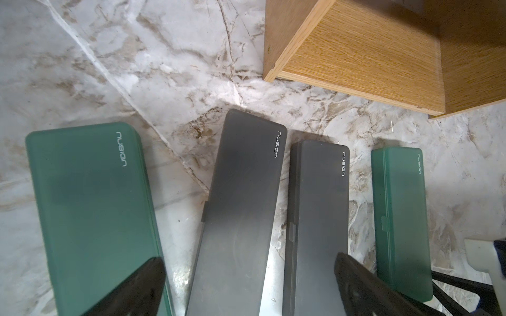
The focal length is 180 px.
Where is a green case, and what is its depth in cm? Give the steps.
Location: (403, 253)
Endpoints: (374, 226), (427, 222)
Size in the image = √((427 - 374)² + (226 - 222)²) = 53 px
Physical size ≈ 7.4 cm
Distance from the camera = focal length · physical size / size in the image = 180 · 7.4 / 53 = 25.1 cm
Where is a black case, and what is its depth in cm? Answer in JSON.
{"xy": [319, 182], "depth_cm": 20.0}
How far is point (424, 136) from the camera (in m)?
0.302
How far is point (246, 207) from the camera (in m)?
0.173
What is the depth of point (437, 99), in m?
0.285
